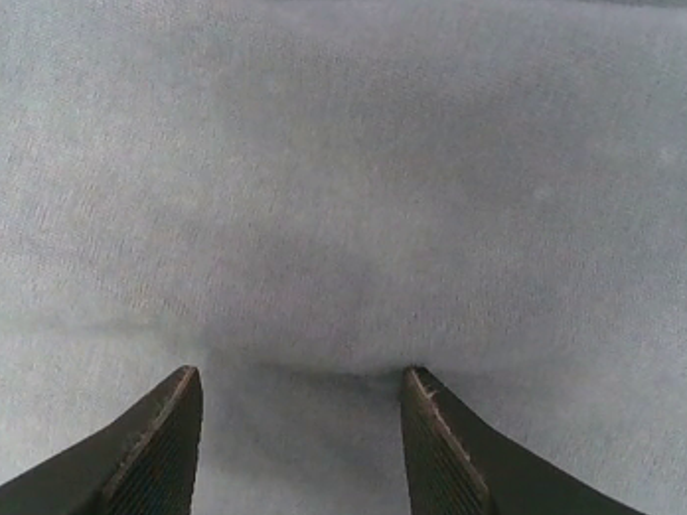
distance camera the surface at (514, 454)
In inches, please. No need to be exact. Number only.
4
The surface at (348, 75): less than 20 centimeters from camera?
Yes.
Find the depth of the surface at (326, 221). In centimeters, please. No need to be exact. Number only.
15
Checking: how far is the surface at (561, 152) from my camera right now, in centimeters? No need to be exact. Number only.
14
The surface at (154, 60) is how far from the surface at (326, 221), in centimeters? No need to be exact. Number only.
4
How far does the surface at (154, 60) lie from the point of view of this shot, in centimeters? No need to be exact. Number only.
15
